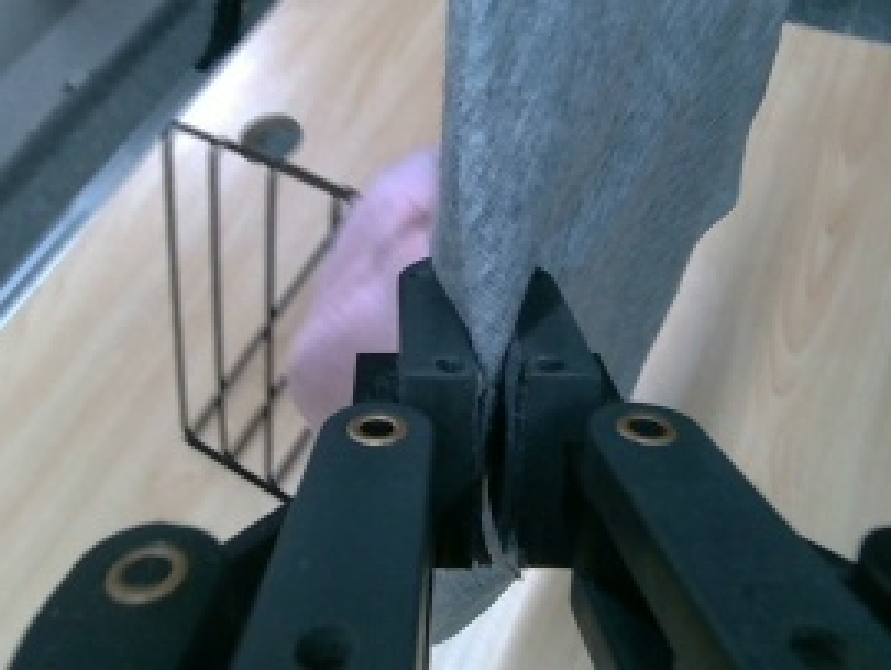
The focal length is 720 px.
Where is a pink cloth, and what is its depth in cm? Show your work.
Location: (351, 328)
Edge pixels: (319, 426), (408, 160)
Size in pixels = sqrt((408 - 319)^2 + (426 - 160)^2) = 280 px
Real size: about 11.0 cm
Distance = focal length * real size / size in pixels = 720 * 11.0 / 280 = 28.3 cm
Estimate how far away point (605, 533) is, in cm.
7.3
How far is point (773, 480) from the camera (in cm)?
36.6
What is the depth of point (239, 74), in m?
0.58
